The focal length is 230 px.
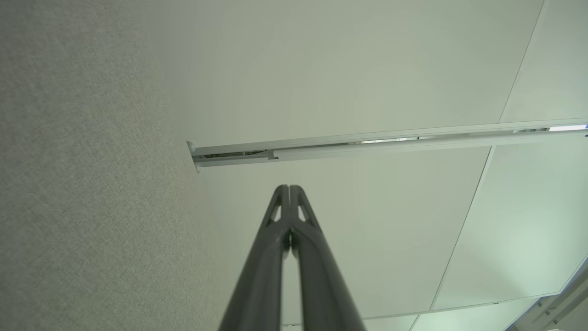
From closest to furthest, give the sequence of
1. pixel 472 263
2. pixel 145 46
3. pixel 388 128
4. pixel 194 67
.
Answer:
pixel 145 46, pixel 194 67, pixel 388 128, pixel 472 263

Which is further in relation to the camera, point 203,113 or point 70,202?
point 203,113

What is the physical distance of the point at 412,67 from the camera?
0.640m

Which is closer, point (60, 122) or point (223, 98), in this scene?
point (60, 122)

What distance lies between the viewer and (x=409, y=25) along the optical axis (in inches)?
22.97

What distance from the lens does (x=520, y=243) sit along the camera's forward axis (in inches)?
38.04

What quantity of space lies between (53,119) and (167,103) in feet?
0.634

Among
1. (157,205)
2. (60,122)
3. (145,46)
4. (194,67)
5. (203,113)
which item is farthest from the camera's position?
(203,113)

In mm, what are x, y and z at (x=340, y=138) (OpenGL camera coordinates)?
(150, 122, -735)

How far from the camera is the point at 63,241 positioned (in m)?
0.143

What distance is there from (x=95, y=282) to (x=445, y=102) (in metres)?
0.860

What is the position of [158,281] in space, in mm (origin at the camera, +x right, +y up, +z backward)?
(-148, -115, -239)

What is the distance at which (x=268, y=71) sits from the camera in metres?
0.620

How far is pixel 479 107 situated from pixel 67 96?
90.5 cm

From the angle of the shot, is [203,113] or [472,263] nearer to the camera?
[203,113]

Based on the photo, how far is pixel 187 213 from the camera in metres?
0.336

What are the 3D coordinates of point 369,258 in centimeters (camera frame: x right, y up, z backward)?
(31.9, -35.6, -95.7)

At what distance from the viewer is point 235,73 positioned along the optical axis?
24.31 inches

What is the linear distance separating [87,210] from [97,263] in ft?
0.138

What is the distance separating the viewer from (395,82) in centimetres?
66.0

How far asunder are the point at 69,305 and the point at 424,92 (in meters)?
0.837

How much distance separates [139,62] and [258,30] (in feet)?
1.311

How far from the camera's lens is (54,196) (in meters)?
0.140
